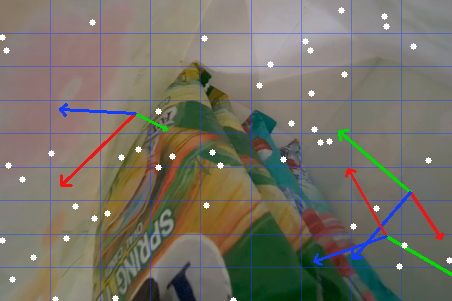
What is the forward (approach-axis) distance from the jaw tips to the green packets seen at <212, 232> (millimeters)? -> 9
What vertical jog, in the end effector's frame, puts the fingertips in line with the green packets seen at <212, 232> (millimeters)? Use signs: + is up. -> 17
